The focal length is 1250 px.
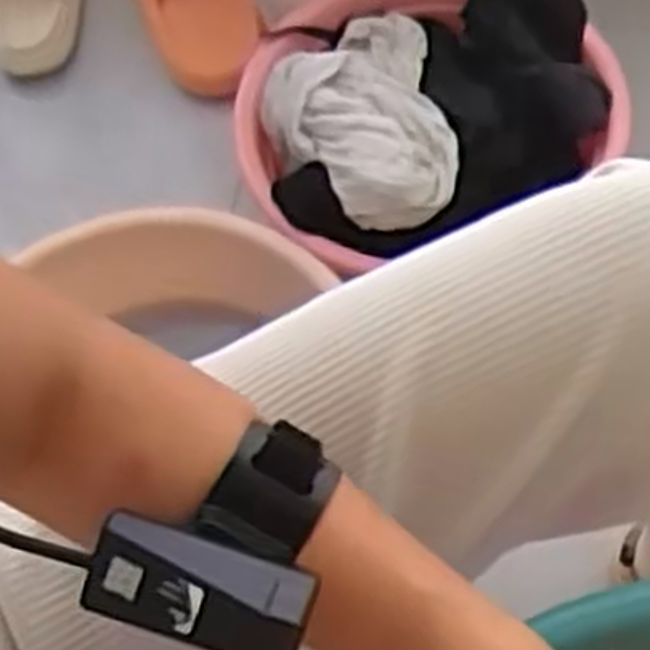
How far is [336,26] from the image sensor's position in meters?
1.057

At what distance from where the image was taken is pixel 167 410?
0.420 metres

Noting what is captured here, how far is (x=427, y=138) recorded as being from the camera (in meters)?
0.914

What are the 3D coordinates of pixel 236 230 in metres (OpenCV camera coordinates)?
(-0.063, -0.068, 0.924)

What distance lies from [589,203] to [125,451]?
221 mm

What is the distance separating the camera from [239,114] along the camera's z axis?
102.9cm

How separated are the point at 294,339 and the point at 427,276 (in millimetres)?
62

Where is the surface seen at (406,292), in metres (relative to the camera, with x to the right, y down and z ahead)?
(0.035, -0.013, 0.523)

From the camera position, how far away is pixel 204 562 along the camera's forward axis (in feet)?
1.246

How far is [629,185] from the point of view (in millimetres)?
513

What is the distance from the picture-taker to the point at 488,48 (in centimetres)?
102.2

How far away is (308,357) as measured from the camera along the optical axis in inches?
20.60

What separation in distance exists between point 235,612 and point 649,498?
0.265 metres

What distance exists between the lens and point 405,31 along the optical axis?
3.375 ft

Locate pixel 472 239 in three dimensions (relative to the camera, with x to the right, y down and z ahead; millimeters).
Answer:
(62, -36, 524)
